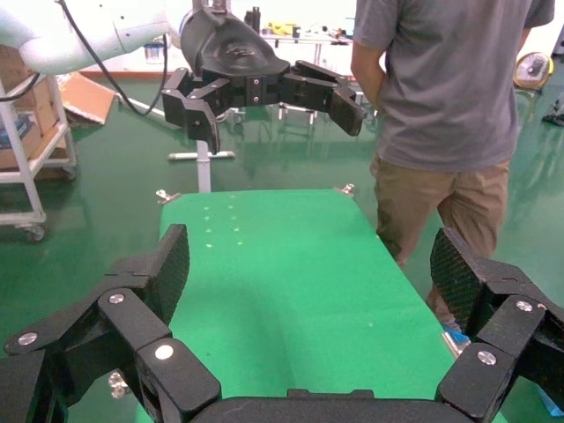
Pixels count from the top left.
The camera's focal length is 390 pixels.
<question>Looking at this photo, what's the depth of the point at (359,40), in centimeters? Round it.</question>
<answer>106cm</answer>
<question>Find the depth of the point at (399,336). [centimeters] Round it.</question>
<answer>80cm</answer>
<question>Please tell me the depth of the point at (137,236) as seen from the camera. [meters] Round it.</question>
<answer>2.36m</answer>
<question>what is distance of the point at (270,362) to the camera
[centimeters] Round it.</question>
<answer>75cm</answer>
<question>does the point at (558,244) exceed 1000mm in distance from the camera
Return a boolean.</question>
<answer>True</answer>
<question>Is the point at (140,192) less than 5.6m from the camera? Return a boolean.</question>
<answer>True</answer>
